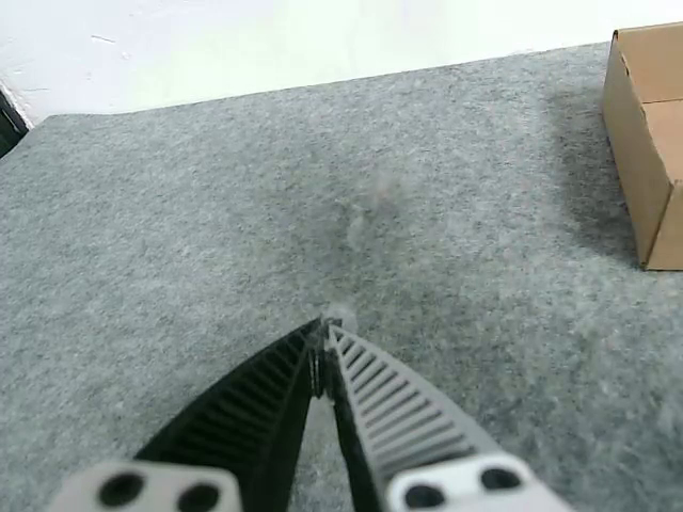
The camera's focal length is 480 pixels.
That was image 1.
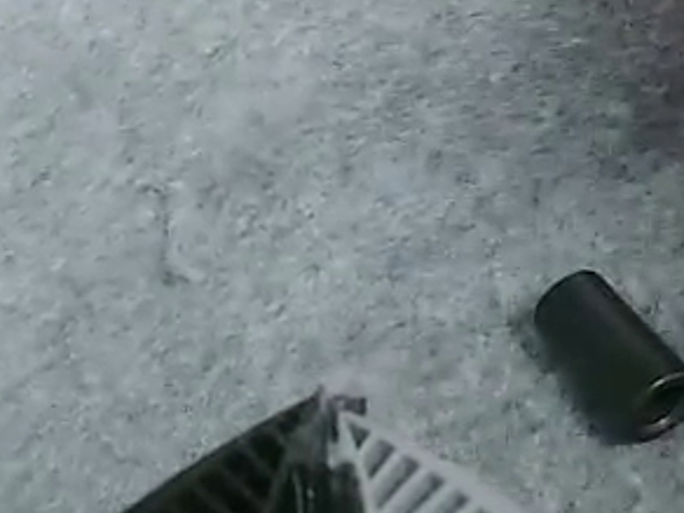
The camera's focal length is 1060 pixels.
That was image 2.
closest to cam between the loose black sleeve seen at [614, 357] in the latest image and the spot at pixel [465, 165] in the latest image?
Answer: the loose black sleeve seen at [614, 357] in the latest image
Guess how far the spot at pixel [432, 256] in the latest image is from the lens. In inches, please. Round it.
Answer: 10 in
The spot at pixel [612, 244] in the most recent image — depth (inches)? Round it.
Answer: 9 in
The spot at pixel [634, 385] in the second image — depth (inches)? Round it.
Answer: 8 in
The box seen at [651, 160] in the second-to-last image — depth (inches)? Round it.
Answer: 8 in
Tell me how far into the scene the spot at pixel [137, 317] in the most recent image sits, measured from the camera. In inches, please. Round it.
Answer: 11 in
